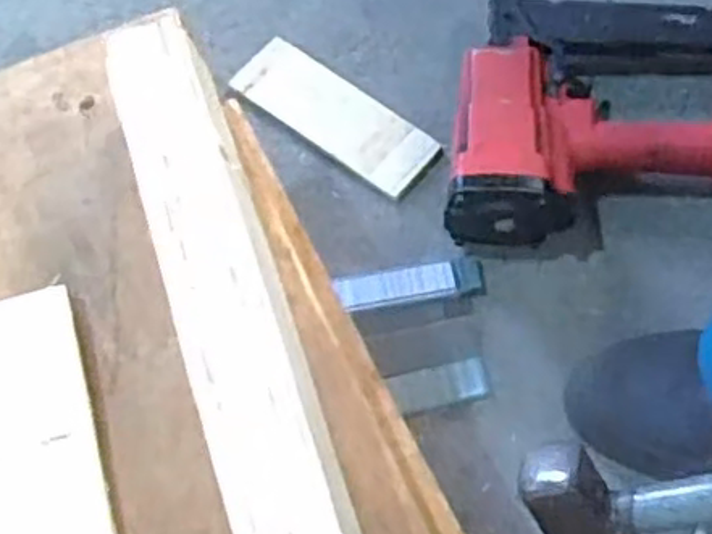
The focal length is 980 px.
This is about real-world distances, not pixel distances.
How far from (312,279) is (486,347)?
0.203 meters

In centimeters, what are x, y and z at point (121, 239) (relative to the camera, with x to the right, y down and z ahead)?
(-13.1, -1.7, 57.3)

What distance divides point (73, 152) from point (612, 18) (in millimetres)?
444

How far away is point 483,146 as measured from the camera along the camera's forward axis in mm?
697

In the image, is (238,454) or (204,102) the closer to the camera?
(238,454)

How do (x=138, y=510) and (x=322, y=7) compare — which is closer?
(x=138, y=510)

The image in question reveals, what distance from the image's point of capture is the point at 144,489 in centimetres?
51.3

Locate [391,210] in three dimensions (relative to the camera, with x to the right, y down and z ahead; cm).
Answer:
(2.9, -4.5, 77.2)

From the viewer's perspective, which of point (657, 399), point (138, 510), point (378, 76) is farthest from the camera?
point (378, 76)

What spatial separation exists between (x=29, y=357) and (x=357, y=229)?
11.62 inches

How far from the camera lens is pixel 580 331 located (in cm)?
71.7

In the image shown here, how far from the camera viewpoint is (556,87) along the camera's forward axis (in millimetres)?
752

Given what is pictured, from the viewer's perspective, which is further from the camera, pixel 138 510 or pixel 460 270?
pixel 460 270

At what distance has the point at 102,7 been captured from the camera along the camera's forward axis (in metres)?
0.890

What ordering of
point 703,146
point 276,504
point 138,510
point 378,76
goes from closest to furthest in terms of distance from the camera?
point 276,504 < point 138,510 < point 703,146 < point 378,76

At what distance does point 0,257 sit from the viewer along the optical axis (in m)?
0.575

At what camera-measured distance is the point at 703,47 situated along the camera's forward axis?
774mm

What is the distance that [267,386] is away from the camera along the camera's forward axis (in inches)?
18.07

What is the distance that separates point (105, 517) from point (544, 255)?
0.377 m

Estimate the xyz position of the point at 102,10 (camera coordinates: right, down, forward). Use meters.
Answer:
(-0.224, -0.230, 0.889)

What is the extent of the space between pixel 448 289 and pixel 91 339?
0.266 meters

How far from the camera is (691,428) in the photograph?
62.3cm

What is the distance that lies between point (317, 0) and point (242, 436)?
1.705ft
